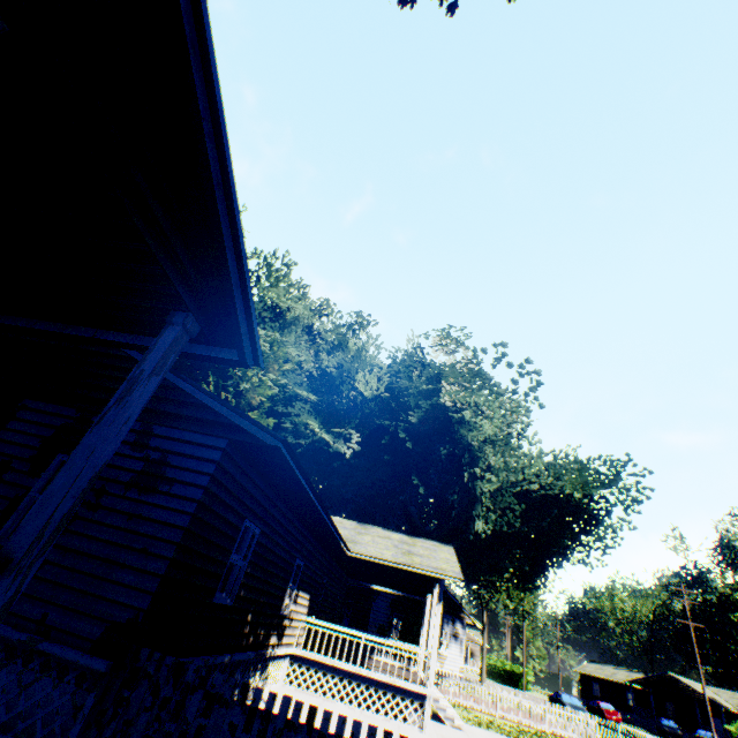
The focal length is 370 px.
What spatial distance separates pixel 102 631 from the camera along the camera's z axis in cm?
529

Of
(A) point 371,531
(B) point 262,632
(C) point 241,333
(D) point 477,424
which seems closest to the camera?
(C) point 241,333

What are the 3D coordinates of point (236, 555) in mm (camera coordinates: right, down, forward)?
(-5376, 7582, 15023)

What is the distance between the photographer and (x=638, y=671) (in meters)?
58.7

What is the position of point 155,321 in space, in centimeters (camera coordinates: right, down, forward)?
(-244, -55, 421)

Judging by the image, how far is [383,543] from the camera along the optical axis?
16.5 m

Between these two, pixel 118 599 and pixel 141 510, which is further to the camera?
pixel 141 510

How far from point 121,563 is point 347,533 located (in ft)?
41.3

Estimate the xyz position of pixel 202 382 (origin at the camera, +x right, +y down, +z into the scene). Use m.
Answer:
(-10.07, 0.80, 22.30)

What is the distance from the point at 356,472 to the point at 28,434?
1818 cm

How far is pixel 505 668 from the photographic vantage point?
62469 mm

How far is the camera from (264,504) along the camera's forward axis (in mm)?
8992

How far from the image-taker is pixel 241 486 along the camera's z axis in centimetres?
771

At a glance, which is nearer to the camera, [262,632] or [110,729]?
[110,729]

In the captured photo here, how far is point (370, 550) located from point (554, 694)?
103 feet

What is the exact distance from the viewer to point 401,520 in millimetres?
28609

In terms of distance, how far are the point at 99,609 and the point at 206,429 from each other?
119 inches

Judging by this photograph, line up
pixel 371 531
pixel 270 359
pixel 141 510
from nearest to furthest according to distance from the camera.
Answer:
pixel 141 510 → pixel 371 531 → pixel 270 359

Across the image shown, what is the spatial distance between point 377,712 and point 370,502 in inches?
537

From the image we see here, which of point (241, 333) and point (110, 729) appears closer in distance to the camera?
point (241, 333)

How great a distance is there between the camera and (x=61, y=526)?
9.40 ft

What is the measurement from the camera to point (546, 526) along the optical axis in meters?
21.3

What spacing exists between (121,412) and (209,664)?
7.28 meters
